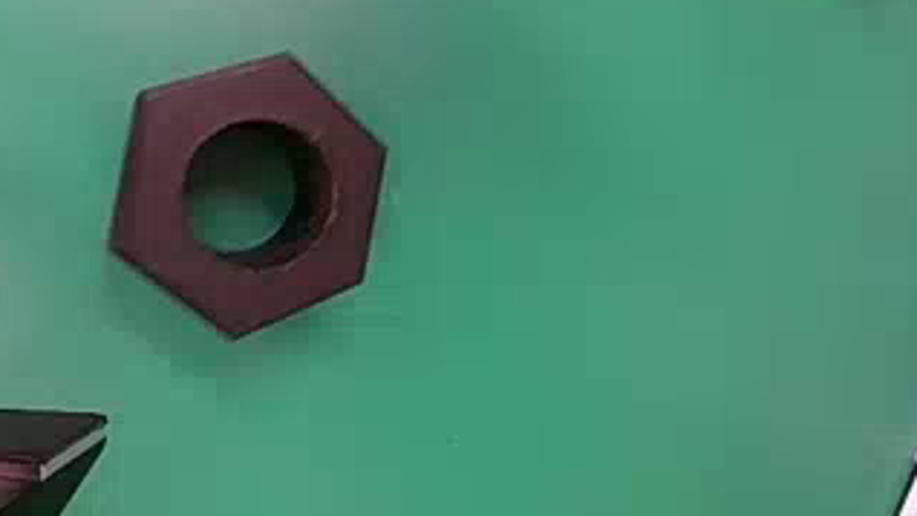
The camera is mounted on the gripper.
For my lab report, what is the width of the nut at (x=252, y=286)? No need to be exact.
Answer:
Approx. 0.08 m
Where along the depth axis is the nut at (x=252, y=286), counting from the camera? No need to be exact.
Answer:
Approx. 0.21 m
